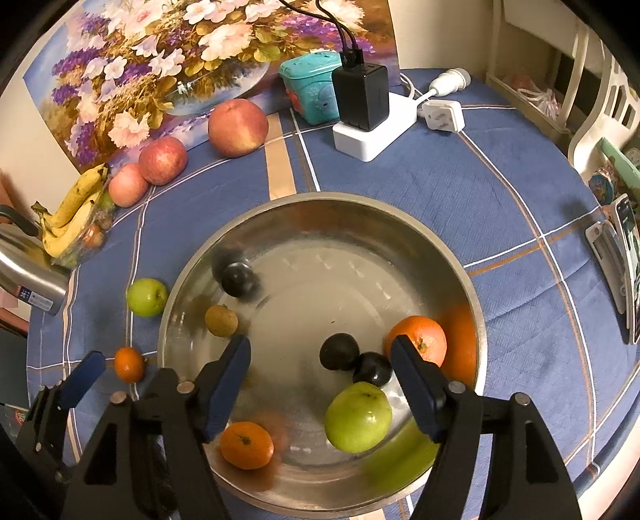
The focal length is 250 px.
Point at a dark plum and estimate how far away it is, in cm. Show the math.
Position in the image: (339, 351)
Endpoints: (319, 351), (359, 351)
Span in the image = 359 - 319 = 40 px
Actual span ≈ 2.5 cm
Depth = focal length × actual span / span in the image = 250 × 2.5 / 40 = 15.6 cm
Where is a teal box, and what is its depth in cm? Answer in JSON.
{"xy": [305, 75], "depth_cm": 20.2}
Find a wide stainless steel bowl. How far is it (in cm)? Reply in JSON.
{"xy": [336, 262], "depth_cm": 19.0}
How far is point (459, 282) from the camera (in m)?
0.137
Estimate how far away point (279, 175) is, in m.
0.237
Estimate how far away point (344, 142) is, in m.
0.228
